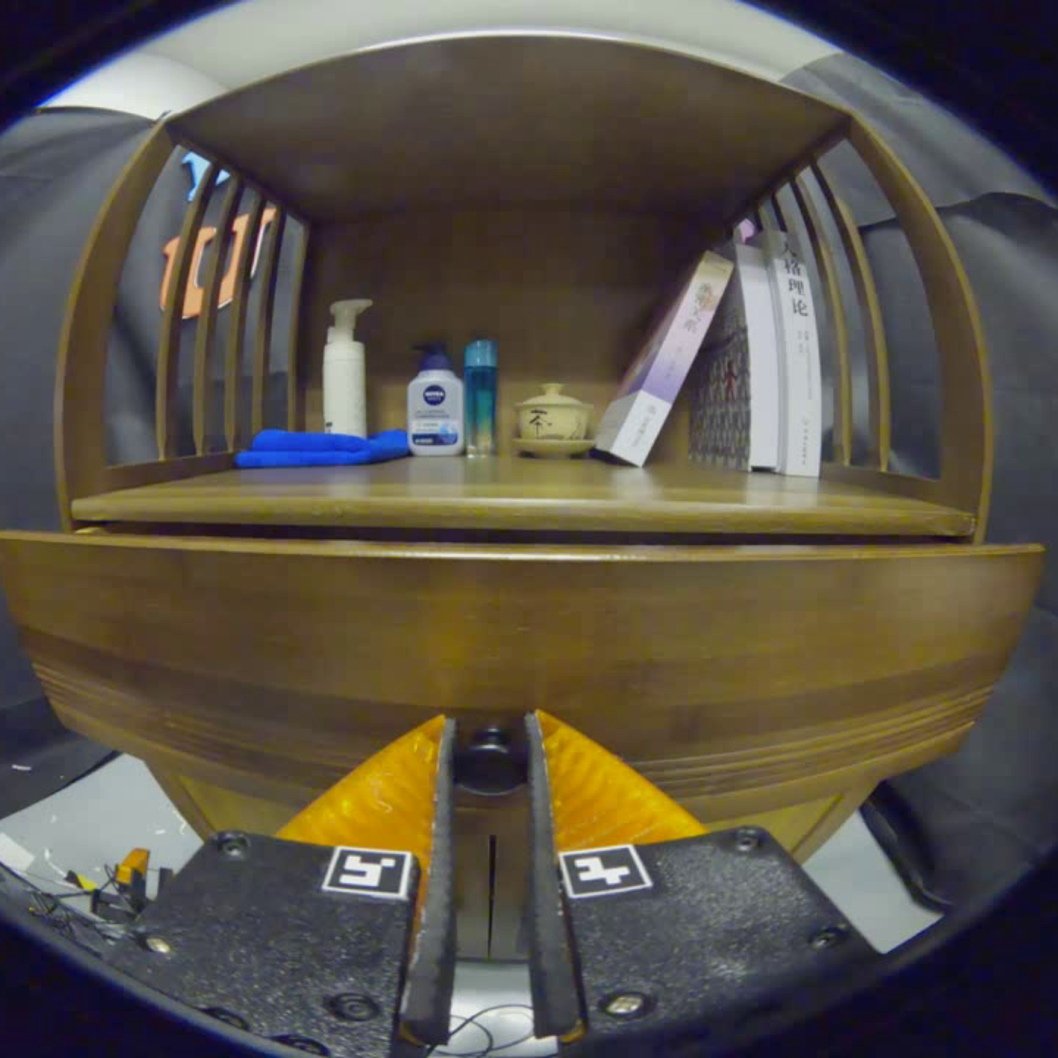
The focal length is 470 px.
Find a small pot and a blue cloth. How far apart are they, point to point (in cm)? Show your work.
Small pot: at (551, 416), depth ≈ 43.8 cm
Blue cloth: at (282, 450), depth ≈ 39.8 cm
Offset in the image plane ≈ 25.2 cm
Depth offset = 43.8 − 39.8 = 4.0 cm
Total distance = √(offset in the image plane² + depth offset²) = √(25.2² + 4.0²) = 25.5 cm
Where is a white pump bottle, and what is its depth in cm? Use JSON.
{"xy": [341, 379], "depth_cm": 44.5}
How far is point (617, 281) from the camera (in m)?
0.466
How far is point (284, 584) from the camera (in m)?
0.154
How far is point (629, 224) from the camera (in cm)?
44.1
